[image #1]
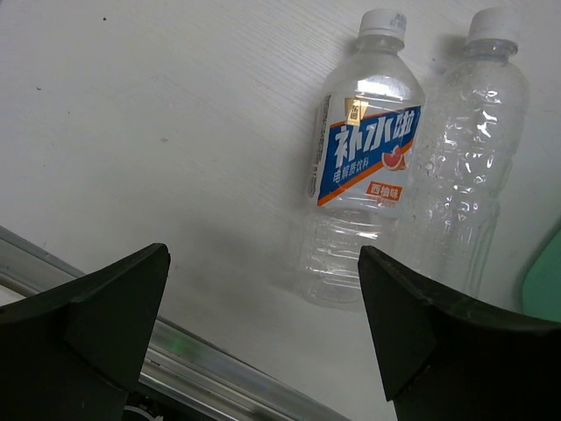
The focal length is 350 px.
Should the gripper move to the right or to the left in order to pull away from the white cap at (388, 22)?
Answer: left
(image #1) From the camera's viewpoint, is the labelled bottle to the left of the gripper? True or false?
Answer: false
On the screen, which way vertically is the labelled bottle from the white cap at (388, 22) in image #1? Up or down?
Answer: down
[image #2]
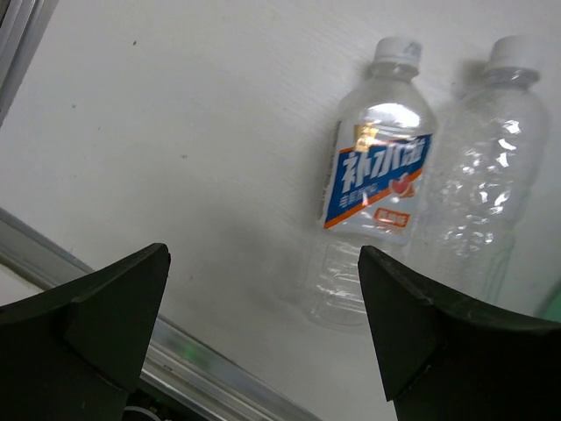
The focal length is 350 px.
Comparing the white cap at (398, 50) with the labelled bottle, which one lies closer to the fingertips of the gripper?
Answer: the labelled bottle
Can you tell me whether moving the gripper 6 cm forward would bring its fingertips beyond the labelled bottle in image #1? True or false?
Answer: false
